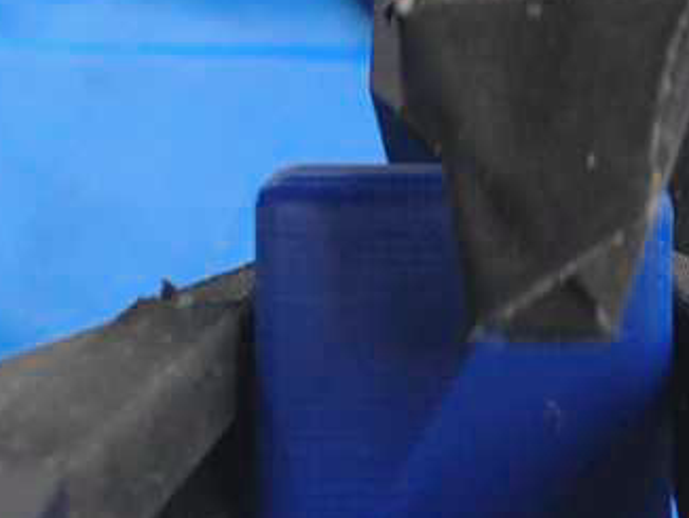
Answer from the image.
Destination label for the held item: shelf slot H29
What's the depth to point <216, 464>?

141mm.

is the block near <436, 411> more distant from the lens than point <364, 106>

No.

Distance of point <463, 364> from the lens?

131mm.

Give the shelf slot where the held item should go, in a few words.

shelf slot H29

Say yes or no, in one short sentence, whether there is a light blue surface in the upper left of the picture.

Yes, there is a light blue surface in the upper left.

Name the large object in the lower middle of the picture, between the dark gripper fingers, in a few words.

a dark blue block

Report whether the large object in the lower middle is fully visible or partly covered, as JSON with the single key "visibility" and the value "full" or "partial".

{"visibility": "partial"}

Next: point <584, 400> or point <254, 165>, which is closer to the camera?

Point <584, 400>.

